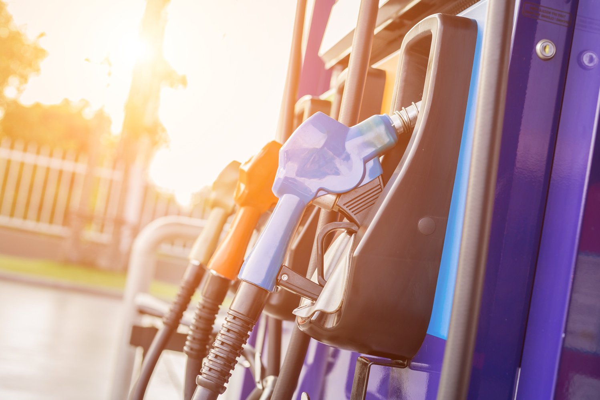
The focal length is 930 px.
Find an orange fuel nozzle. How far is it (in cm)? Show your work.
Location: (248, 209)
Edge pixels: (222, 275), (273, 141)
Apparent span = sqrt((273 - 222)**2 + (275 - 141)**2) = 143 px
Physical span ~ 20.0 cm
Distance = focal length * physical span / apparent span = 930 * 20.0 / 143 = 130.1 cm
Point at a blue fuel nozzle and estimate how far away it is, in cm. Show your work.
Location: (314, 178)
Edge pixels: (238, 276), (381, 114)
Apparent span = sqrt((381 - 238)**2 + (276 - 114)**2) = 216 px
Physical span ~ 24.9 cm
Distance = focal length * physical span / apparent span = 930 * 24.9 / 216 = 107.2 cm
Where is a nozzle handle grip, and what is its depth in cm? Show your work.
Location: (273, 243)
Edge pixels: (255, 284), (296, 197)
Apparent span = sqrt((296 - 255)**2 + (284 - 197)**2) = 96 px
Physical span ~ 11.1 cm
Distance = focal length * physical span / apparent span = 930 * 11.1 / 96 = 107.5 cm
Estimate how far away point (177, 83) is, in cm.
168.6
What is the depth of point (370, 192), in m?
1.077
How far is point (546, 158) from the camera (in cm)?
102.5
